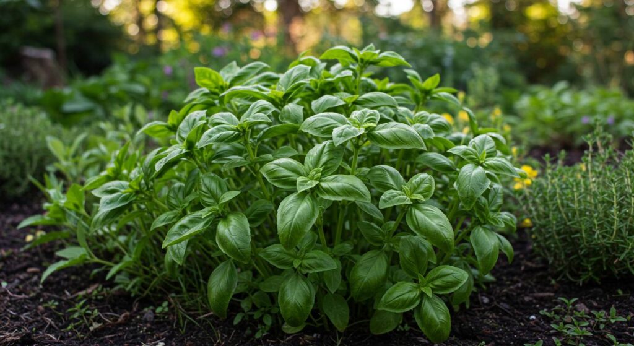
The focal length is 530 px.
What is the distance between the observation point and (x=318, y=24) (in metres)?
16.1

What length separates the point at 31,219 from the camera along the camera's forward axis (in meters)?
2.47

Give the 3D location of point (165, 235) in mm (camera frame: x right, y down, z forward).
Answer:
(-692, 285, 2396)

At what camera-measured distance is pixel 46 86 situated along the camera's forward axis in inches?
282

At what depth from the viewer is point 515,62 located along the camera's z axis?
28.2ft

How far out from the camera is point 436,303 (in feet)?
5.64

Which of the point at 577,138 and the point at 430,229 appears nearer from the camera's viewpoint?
the point at 430,229

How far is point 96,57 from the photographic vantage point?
10.0 metres

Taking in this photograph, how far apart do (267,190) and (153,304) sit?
0.88 m

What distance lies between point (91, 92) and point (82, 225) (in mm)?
2996

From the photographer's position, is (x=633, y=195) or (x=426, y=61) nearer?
(x=633, y=195)

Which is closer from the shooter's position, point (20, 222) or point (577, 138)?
point (20, 222)

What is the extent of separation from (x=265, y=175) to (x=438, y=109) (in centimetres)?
356

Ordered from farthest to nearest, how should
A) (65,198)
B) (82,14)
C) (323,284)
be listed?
1. (82,14)
2. (65,198)
3. (323,284)

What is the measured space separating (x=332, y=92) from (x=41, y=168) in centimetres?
250

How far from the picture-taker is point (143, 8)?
1464cm

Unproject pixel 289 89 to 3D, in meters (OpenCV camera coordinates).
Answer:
(-0.10, -0.29, 1.84)

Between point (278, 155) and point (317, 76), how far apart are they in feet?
1.30

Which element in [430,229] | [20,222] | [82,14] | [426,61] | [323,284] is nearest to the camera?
[430,229]

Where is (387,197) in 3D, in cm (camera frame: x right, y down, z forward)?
(22, 8, 162)

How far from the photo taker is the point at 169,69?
5695mm

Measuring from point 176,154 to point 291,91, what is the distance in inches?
18.1

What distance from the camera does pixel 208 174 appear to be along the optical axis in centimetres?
180
